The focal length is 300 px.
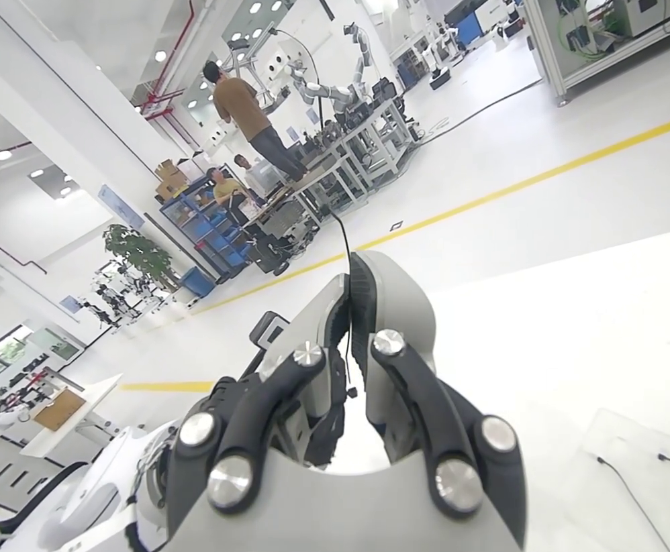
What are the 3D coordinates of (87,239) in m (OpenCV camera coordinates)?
(-4.767, -0.726, 5.985)

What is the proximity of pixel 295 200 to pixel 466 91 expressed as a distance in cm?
317.8

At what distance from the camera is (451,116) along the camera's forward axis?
4.159 metres

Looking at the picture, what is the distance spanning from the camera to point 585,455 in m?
0.284

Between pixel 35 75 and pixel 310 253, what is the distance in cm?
418.5

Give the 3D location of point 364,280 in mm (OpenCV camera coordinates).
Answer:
(11, 1, 111)

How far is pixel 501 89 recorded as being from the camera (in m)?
3.673

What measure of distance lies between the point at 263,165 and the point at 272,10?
3600mm

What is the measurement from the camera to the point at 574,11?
85.40 inches

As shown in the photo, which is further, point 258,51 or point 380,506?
point 258,51

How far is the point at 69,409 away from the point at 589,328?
9.382 feet

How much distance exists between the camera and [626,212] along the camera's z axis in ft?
4.251

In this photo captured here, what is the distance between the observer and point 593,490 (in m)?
0.263

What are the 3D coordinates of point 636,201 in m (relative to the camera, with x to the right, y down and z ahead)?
(1.385, -0.344, 1.310)

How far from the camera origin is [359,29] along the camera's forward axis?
145.78 inches

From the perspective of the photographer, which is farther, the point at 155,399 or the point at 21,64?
the point at 21,64

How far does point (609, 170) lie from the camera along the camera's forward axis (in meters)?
1.549

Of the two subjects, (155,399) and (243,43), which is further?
(243,43)

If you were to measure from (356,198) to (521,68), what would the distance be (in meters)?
2.727

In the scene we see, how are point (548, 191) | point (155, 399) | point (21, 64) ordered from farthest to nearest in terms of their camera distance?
1. point (21, 64)
2. point (155, 399)
3. point (548, 191)

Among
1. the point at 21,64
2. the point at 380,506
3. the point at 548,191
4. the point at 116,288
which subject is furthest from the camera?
the point at 116,288

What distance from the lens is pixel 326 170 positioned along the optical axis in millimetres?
3670

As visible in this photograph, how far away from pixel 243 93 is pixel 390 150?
1.870 meters
